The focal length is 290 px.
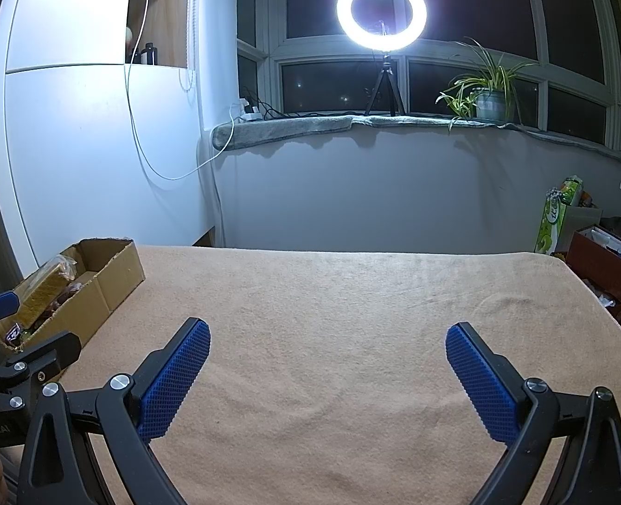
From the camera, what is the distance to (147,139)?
0.57 meters

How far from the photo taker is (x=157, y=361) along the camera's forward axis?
0.252 ft

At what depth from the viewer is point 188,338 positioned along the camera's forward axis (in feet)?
0.30

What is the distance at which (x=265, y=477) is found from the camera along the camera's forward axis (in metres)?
0.15

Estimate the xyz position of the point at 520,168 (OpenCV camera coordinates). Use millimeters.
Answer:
(636, -250, 671)

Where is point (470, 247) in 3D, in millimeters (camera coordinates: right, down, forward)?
(504, -14, 808)

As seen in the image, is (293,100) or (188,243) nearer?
(188,243)

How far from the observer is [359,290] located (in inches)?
13.64

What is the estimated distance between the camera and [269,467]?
0.517 feet

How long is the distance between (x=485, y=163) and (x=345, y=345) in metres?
0.72

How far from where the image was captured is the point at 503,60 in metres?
1.03

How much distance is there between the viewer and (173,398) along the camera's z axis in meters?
0.07

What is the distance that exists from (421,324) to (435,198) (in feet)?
1.93

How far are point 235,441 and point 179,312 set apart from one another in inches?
7.56

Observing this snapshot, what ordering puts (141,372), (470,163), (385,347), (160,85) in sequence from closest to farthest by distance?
(141,372) → (385,347) → (160,85) → (470,163)

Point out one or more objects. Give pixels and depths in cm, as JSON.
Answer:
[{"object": "bare tan cloth", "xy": [348, 319], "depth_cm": 30.2}]

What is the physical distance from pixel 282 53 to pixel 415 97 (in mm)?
757

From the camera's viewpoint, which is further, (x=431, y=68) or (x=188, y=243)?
(x=431, y=68)
